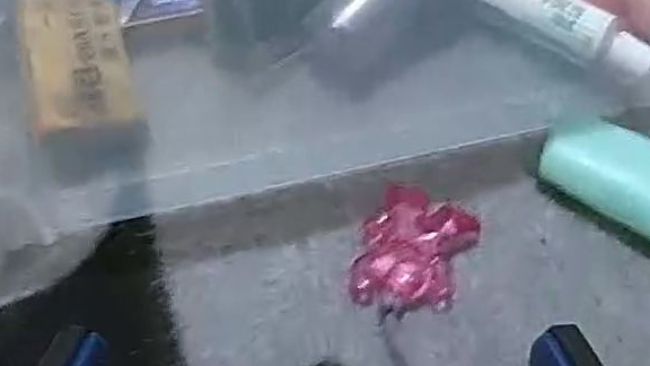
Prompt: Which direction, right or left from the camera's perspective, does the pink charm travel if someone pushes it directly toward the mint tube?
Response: right

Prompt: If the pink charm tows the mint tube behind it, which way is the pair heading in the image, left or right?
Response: left

